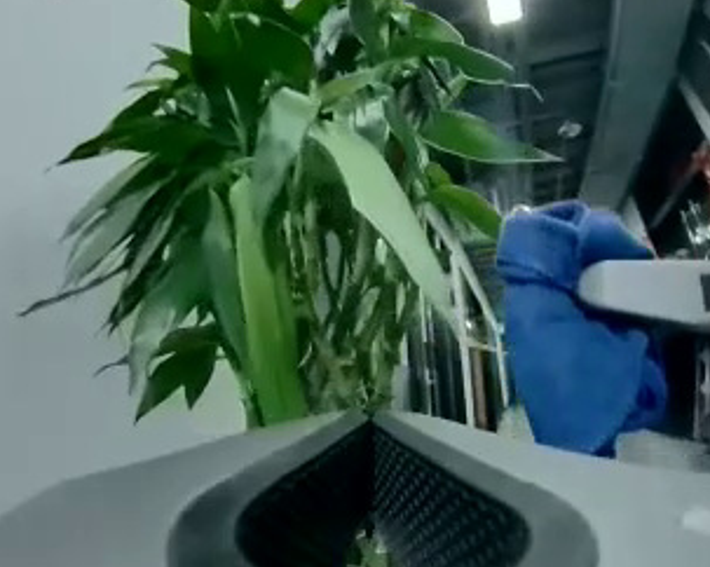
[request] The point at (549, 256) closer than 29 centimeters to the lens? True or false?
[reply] true
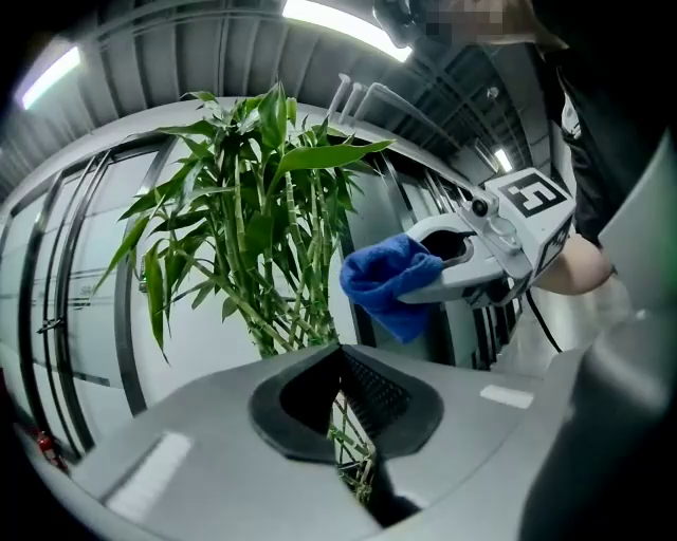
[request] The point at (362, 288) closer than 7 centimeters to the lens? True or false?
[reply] false
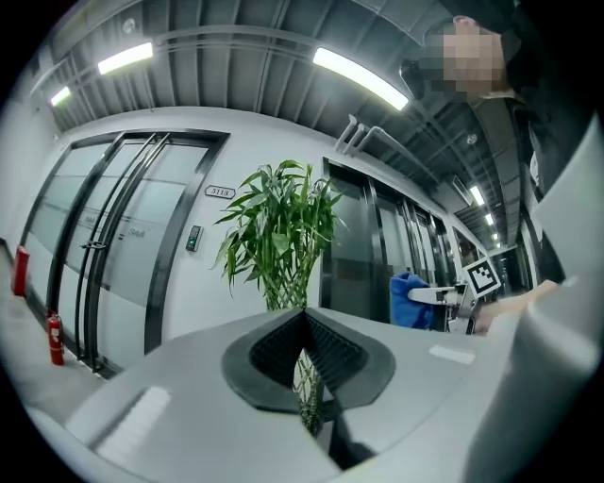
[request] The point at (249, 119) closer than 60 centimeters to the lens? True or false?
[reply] false
